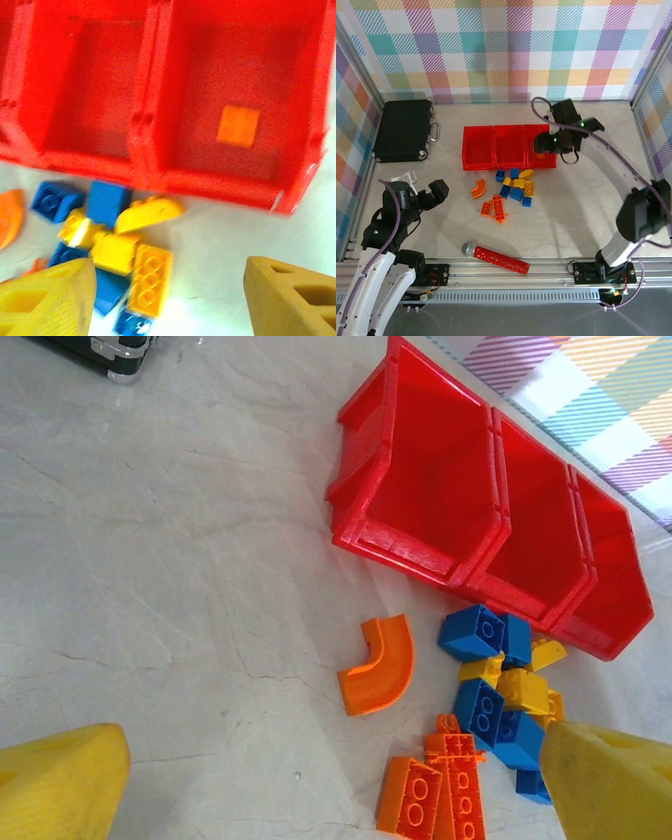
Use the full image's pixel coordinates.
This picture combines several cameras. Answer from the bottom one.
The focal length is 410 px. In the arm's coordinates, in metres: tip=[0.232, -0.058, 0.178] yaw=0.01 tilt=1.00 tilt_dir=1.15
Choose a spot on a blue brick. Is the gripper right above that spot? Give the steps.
Blue brick: pixel (473, 632)
Going straight down, the gripper lands at: (164, 761)
Gap right in the image ≈ 0.209 m
Gap up in the image ≈ 0.093 m
Image right, in the arm's axes = (cos(yaw), sin(yaw)) = (cos(0.01), sin(0.01)) = (1.000, 0.010)
Image up, in the arm's axes = (-sin(yaw), cos(yaw)) = (-0.010, 1.000)
Move = gap right × image right + gap up × image up = 0.209 × (1.000, 0.010) + 0.093 × (-0.010, 1.000) = (0.208, 0.095) m
New position = tip + move = (0.232, -0.058) + (0.208, 0.095) = (0.440, 0.037) m
Length of the move = √(0.208² + 0.095²) = 0.229 m
Lined up (within 0.02 m)? 0.229 ≥ 0.02, so no
